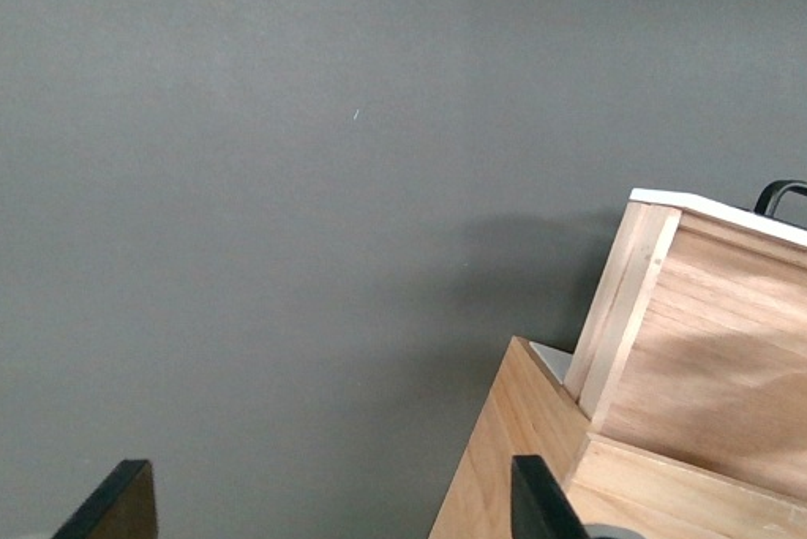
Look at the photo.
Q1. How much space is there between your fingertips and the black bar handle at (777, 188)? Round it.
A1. 39cm

